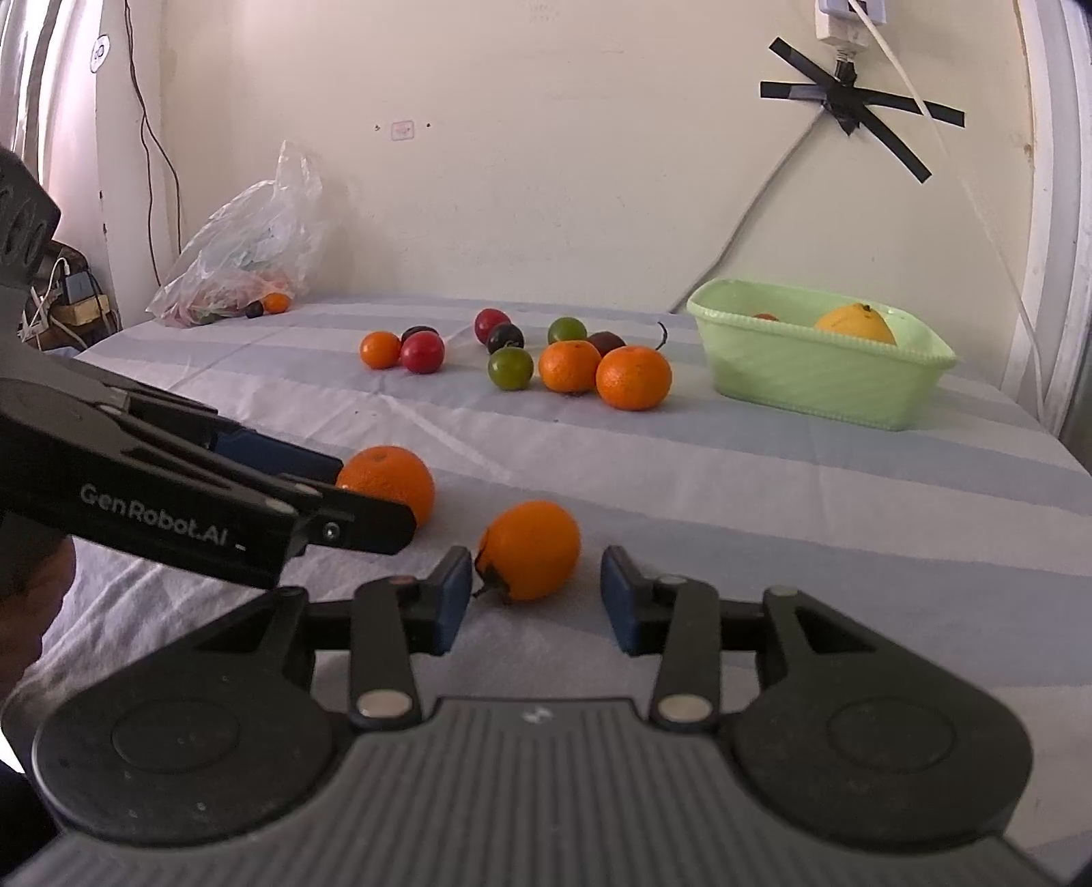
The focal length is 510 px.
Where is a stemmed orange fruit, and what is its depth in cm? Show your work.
Location: (531, 549)
Endpoints: (502, 591), (560, 506)
Size in the image = sqrt((560 - 502)^2 + (591 - 506)^2) = 103 px
Physical size: about 3.1 cm
Depth = focal length * physical size / size in the image = 510 * 3.1 / 103 = 15.3 cm
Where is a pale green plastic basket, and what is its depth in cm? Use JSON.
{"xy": [819, 372], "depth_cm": 24.7}
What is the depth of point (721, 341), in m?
0.271
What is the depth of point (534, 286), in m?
0.563
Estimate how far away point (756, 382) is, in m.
0.274
